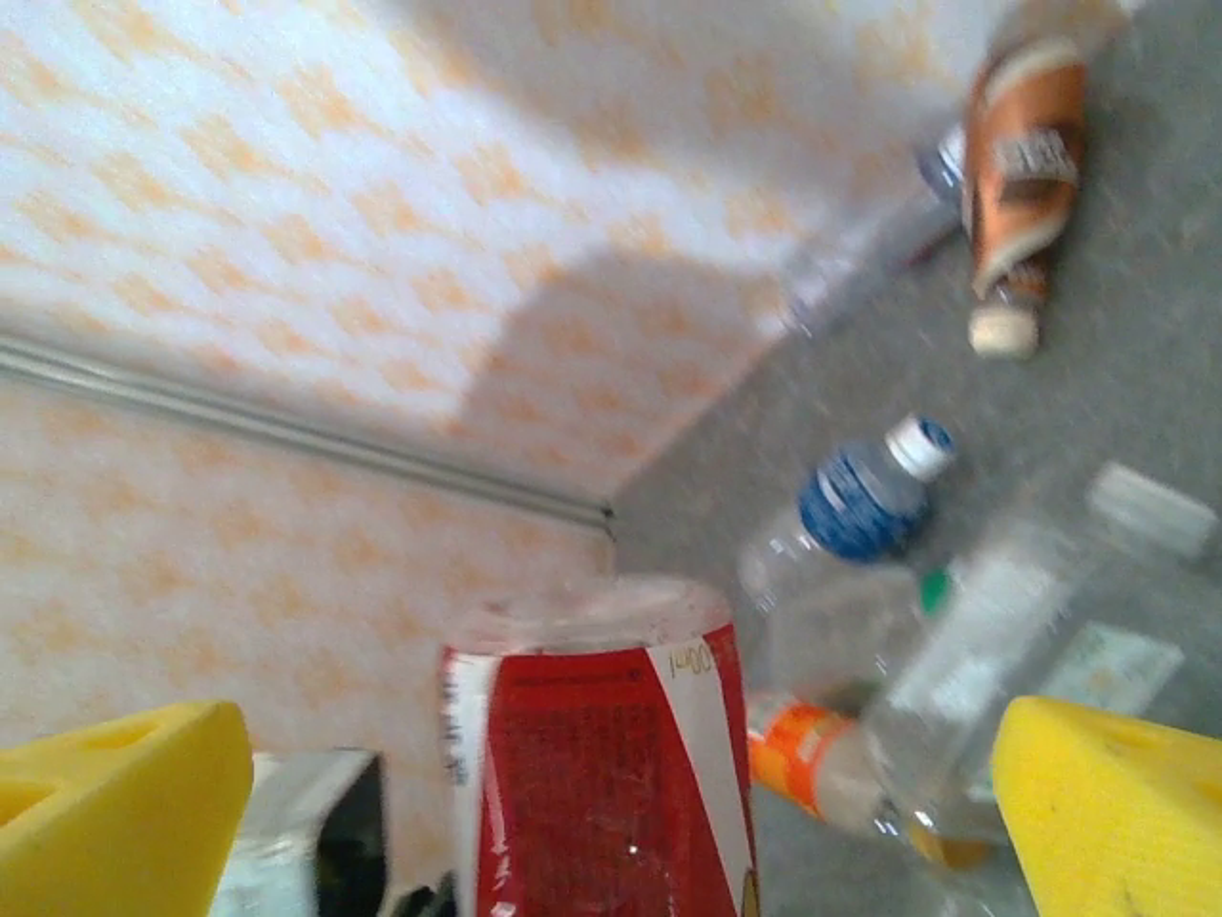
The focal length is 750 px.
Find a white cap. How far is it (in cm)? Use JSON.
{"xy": [923, 447], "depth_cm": 41.4}
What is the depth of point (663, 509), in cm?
78.4
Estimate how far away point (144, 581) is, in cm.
72.5
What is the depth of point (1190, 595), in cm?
30.7
